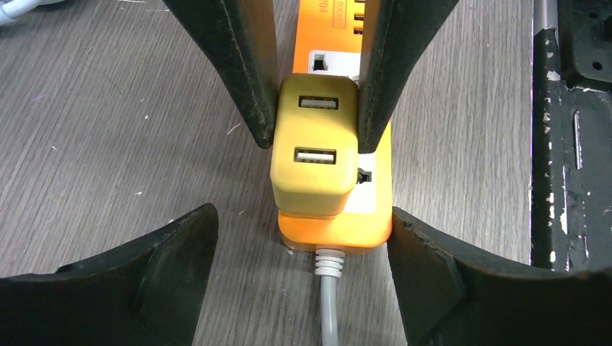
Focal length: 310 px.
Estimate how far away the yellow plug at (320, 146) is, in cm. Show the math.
True span ≈ 2.4 cm
Endpoints: (274, 143), (356, 149)
Span in the image = sqrt((356 - 274)^2 + (149 - 143)^2) = 82 px
Distance = focal length * true span / span in the image = 310 * 2.4 / 82 = 9.1 cm
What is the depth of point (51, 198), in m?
0.163
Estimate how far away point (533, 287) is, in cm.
5.3
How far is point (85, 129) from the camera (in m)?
0.174
